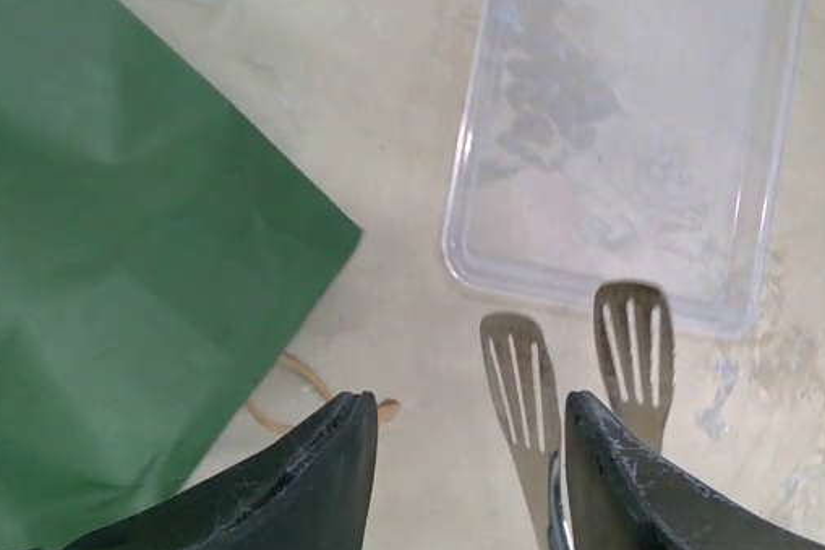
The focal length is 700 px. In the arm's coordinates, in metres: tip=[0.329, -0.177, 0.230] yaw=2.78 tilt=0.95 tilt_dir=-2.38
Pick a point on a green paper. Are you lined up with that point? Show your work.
Green paper: pixel (76, 245)
Spot straight below the gripper: (251, 330)
Gap right in the picture ≈ -0.072 m
Gap up in the picture ≈ 0.034 m
Picture right, in the arm's axes = (cos(yaw), sin(yaw)) = (cos(2.78), sin(2.78)) = (-0.935, 0.354)
Picture up, in the arm's axes = (-sin(yaw), cos(yaw)) = (-0.354, -0.935)
Move = gap right × picture right + gap up × picture up = -0.072 × (-0.935, 0.354) + 0.034 × (-0.354, -0.935) = (0.055, -0.057) m
Goal = tip + move = (0.329, -0.177) + (0.055, -0.057) = (0.384, -0.234) m
Distance to move = √(0.055² + (-0.057)²) = 0.079 m
Lined up (within 0.02 m)? 0.079 ≥ 0.02, so no
